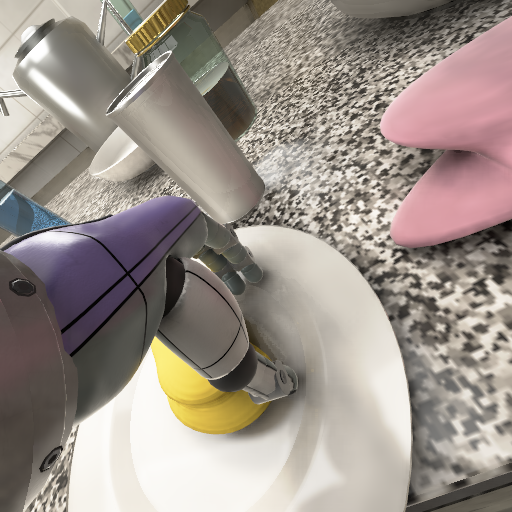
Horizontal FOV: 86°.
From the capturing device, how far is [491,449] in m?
0.110

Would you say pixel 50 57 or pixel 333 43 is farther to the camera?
pixel 50 57

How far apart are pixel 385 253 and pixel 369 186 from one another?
0.216 ft

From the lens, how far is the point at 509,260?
0.141 metres

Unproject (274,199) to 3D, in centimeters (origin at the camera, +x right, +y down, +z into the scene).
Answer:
(1.9, -5.7, 27.3)

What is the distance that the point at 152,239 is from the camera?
0.277 ft

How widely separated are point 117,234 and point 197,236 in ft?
0.148

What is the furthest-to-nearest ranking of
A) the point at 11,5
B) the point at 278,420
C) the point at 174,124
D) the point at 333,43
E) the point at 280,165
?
the point at 11,5
the point at 333,43
the point at 280,165
the point at 174,124
the point at 278,420

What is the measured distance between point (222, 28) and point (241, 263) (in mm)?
1353

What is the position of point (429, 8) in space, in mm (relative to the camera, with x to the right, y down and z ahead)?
(188, -268, 292)

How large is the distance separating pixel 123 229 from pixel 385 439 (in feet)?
0.447

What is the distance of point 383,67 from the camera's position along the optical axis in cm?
29.4

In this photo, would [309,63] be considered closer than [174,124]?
No

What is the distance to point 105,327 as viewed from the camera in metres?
0.058

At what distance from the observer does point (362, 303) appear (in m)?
0.156

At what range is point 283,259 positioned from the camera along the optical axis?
0.677 ft

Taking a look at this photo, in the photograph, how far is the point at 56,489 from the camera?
222 millimetres

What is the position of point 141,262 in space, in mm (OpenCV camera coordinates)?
(-31, 2, 74)

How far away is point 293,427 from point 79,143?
1393 millimetres

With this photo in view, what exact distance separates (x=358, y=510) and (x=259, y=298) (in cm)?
12.8

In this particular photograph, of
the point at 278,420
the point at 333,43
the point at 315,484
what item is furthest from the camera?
the point at 333,43

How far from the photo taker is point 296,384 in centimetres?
15.3
